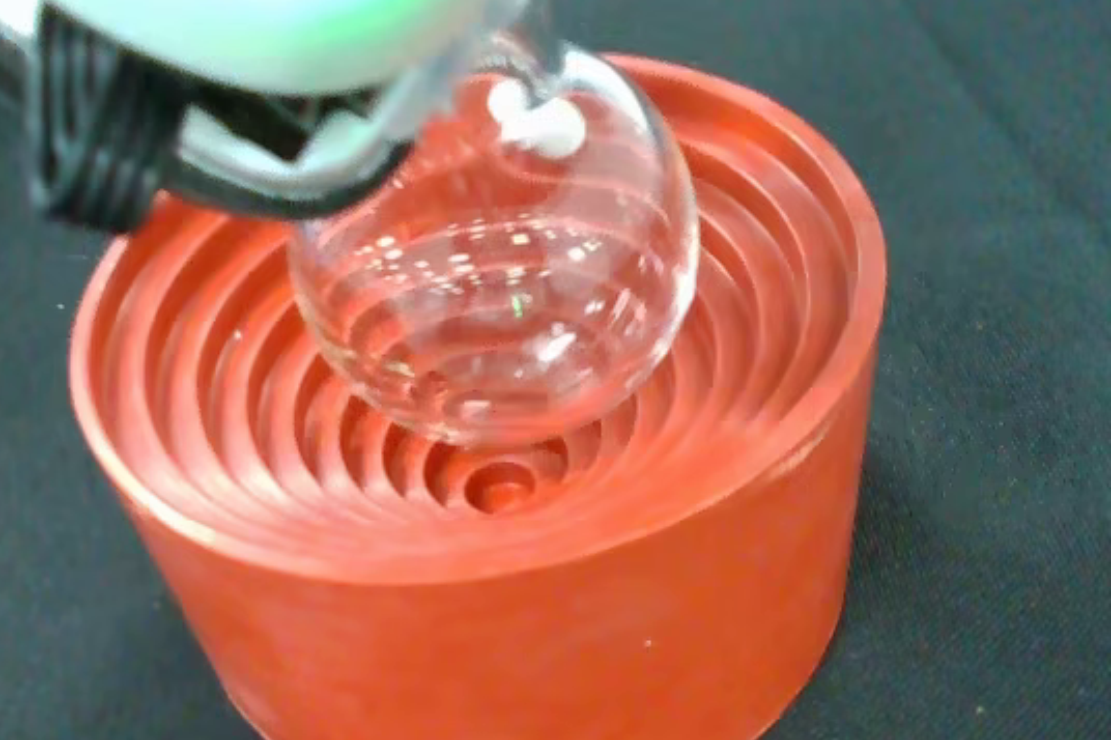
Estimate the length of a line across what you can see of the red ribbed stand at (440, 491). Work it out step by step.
Real span ~ 8.1 cm
Edge pixels: (168, 583), (875, 345)
Span in pixels = sqrt((875 - 168)**2 + (583 - 345)**2) = 746 px
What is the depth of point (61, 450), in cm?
21.3
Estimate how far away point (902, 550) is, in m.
0.174
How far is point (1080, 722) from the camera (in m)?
0.154
